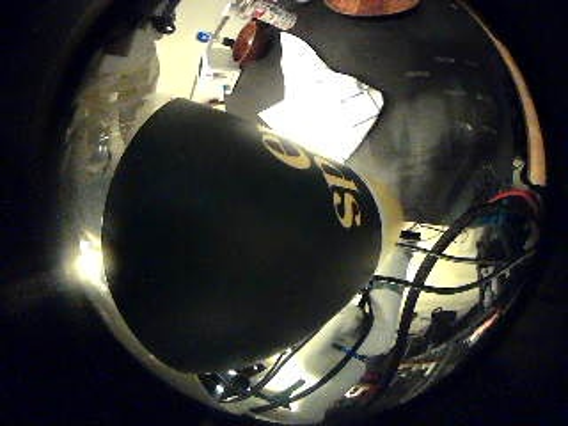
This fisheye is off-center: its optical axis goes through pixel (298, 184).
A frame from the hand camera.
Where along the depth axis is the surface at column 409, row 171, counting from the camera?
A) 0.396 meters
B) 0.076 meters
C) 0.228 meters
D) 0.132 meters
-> C)
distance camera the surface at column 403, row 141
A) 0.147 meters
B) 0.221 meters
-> B)
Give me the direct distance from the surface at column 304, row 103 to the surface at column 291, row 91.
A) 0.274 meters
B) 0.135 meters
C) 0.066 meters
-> C)
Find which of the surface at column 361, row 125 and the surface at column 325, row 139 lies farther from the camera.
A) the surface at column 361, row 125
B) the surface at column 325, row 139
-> B)
